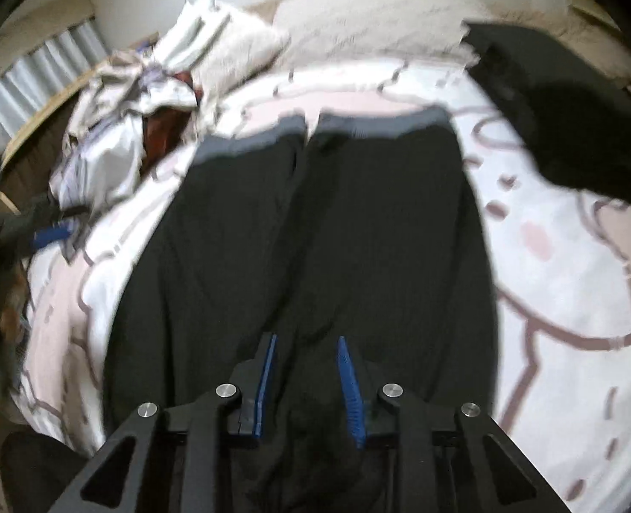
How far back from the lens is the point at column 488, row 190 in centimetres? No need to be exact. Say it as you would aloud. Twenty-three centimetres.
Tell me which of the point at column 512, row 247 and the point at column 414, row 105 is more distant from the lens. The point at column 414, row 105.
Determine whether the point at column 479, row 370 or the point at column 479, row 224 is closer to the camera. The point at column 479, row 370.
